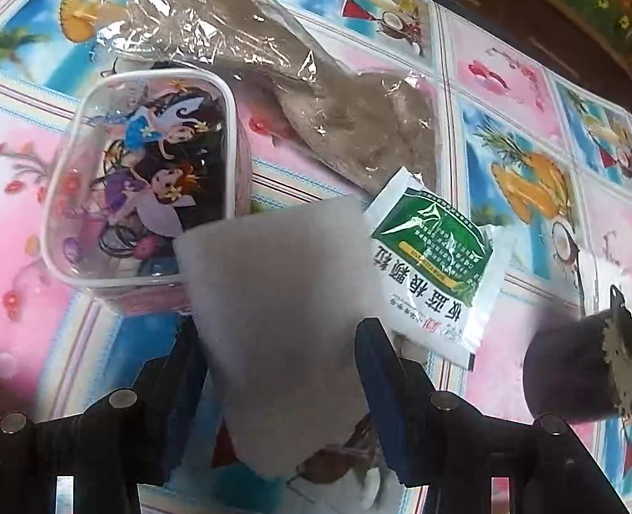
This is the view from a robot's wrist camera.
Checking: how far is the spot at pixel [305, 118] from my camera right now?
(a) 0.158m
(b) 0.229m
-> (a)
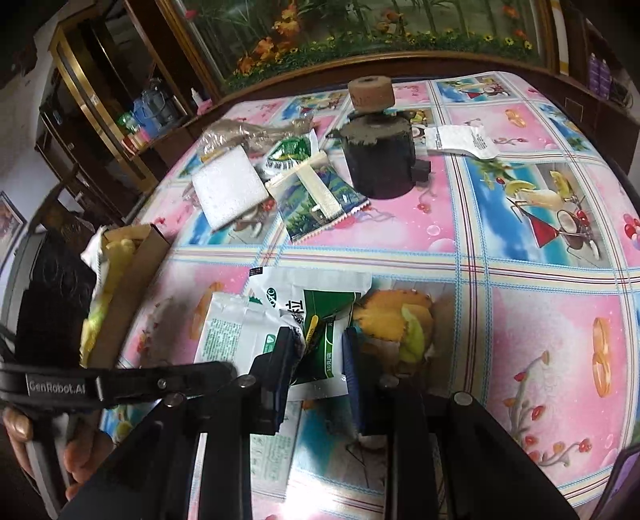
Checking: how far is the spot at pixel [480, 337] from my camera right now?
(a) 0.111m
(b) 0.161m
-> (a)
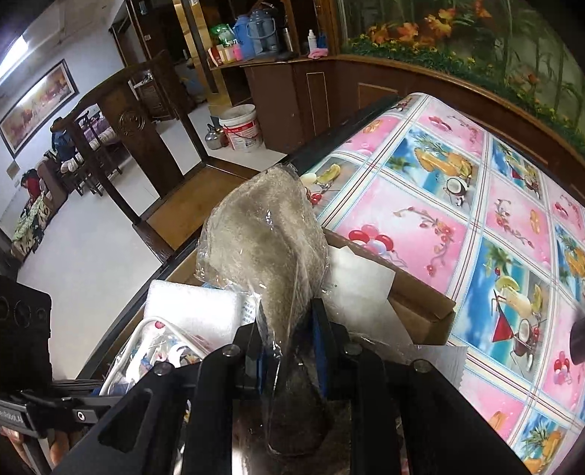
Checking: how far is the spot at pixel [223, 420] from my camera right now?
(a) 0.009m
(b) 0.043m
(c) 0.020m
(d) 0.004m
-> (b)
